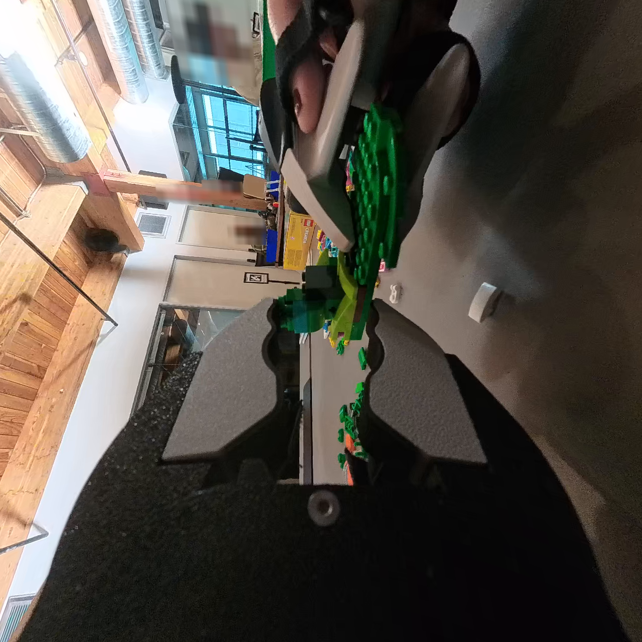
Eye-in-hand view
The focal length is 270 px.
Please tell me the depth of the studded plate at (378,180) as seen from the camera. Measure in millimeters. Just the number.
90
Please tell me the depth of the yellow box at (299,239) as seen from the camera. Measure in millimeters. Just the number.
660
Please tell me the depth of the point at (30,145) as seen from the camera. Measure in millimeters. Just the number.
2937
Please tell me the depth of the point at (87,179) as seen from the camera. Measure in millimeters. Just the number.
3298
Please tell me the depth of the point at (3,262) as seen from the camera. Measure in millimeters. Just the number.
2628
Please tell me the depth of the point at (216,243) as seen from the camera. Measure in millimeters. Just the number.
4893
